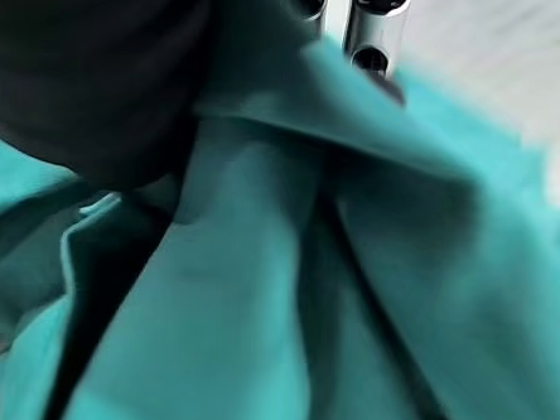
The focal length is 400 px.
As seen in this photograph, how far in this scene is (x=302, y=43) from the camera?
3.54 inches

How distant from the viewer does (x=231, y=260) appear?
0.274 ft

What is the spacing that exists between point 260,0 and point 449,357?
0.092 meters

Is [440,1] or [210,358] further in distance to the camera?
[440,1]

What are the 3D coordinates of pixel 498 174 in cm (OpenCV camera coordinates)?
(8.2, -1.3, 15.4)

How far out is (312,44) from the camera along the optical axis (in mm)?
90

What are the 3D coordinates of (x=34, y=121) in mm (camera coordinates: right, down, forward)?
(-51, -18, 80)

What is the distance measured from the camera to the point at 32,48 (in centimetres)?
6.6

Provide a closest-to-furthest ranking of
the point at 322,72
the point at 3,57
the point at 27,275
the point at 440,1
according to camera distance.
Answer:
the point at 3,57, the point at 322,72, the point at 27,275, the point at 440,1

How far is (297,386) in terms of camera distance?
90 mm

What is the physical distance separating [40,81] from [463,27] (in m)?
0.240

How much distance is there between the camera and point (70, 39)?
6.6 centimetres

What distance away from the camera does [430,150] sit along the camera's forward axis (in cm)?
8.9

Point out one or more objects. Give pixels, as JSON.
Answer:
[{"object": "teal fabric", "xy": [293, 294]}]

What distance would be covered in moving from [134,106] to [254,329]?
0.173ft

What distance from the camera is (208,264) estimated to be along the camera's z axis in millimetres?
84
